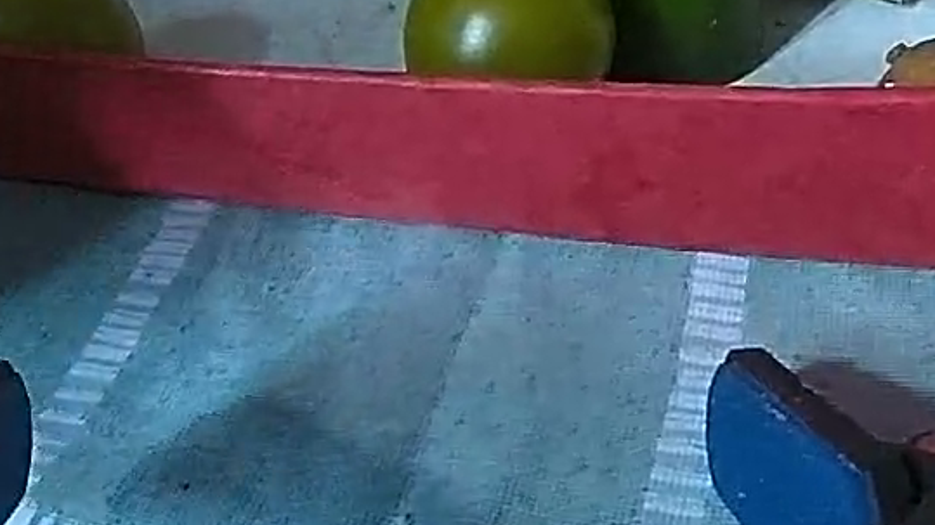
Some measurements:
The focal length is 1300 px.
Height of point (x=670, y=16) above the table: 17 mm
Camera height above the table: 136 mm
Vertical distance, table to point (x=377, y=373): 0 mm
